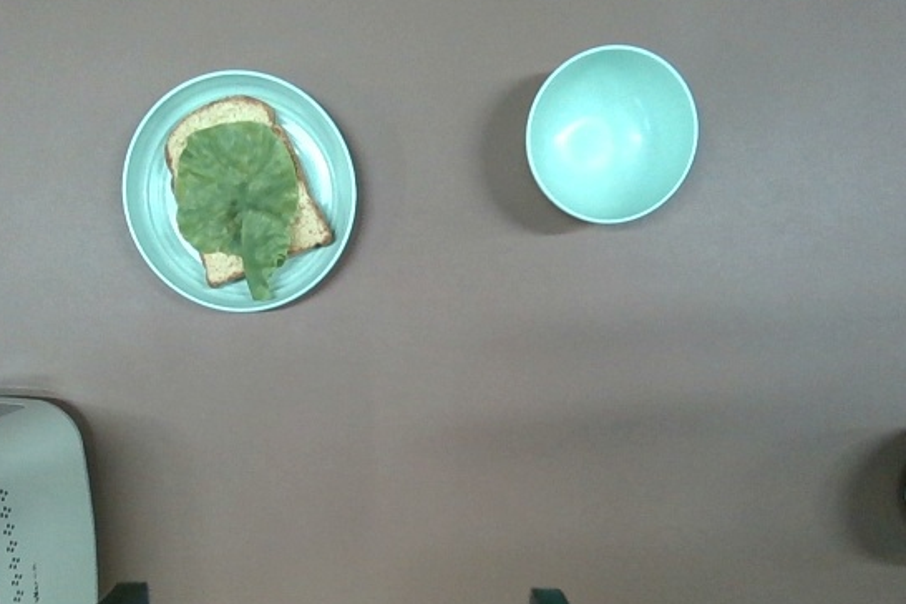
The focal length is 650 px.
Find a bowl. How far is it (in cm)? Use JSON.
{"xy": [613, 125], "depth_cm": 54.2}
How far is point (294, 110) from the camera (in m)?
0.543
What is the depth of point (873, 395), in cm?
58.6
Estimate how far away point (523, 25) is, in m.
0.541
